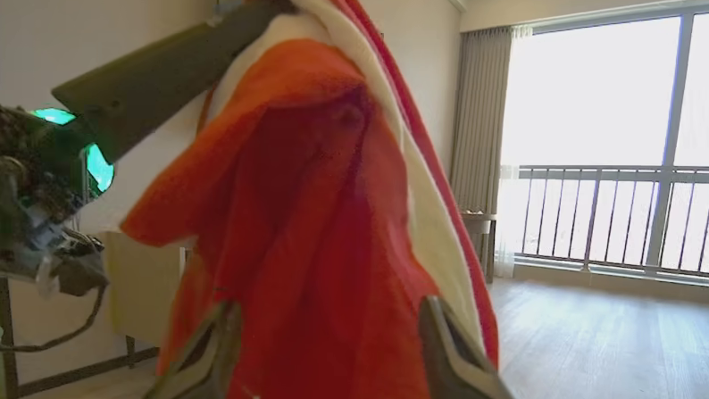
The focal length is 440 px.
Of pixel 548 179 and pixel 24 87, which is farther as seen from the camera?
pixel 548 179

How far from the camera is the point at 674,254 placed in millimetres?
3005

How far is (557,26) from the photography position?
133.97 inches

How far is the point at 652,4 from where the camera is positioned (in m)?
2.964

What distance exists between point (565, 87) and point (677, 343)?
200.5 centimetres

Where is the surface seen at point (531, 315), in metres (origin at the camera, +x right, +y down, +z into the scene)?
(0.935, 0.617, 2.346)

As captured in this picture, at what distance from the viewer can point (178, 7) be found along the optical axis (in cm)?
169.4

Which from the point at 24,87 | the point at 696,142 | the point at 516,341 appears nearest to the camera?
the point at 24,87

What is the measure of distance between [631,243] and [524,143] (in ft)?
3.369

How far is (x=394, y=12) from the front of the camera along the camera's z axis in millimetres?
2842

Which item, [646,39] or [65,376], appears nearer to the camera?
[65,376]

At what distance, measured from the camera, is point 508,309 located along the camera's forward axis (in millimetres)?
2428

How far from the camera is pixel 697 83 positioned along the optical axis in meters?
2.955

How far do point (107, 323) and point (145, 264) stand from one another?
1.053 feet

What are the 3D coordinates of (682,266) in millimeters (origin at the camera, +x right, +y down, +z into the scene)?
(2161, 445, 2977)

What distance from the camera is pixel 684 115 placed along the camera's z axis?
117.66 inches

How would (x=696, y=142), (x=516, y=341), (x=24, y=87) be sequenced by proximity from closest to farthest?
(x=24, y=87) < (x=516, y=341) < (x=696, y=142)

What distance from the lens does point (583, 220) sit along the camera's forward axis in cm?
329.1

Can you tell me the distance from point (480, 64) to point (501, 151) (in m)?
0.689

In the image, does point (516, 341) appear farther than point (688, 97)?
No

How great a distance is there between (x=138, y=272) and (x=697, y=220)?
332.3 centimetres

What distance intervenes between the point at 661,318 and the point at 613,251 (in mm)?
852

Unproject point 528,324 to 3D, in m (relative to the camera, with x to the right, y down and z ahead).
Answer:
(0.851, 0.616, 2.173)
